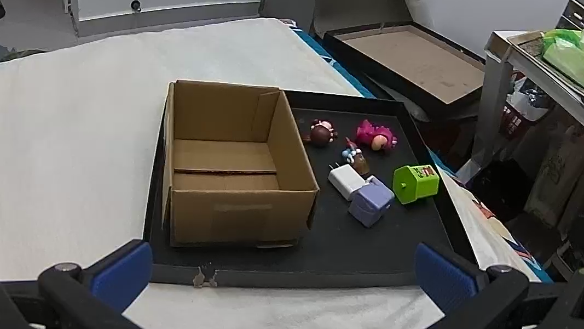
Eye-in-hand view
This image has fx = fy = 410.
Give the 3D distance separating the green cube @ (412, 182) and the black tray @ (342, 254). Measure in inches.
6.0
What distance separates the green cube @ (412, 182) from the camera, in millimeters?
557
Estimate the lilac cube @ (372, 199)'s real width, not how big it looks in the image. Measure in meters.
0.058
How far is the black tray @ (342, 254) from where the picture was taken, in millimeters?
493
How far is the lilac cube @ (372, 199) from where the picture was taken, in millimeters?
514
